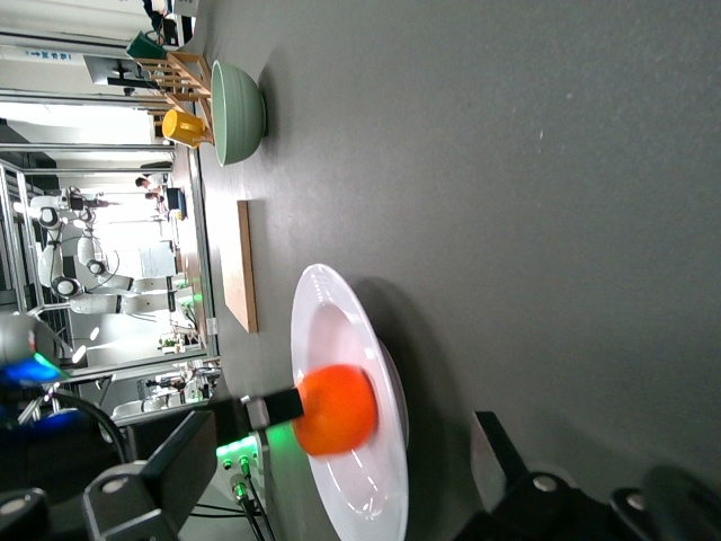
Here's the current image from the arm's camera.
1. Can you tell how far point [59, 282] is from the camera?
The camera is 235.3 cm from point [59, 282].
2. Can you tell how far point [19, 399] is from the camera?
The camera is 29.1 cm from point [19, 399].
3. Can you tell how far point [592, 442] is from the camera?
The camera is 16.7 cm from point [592, 442].
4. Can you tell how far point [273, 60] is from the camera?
The camera is 51.4 cm from point [273, 60].
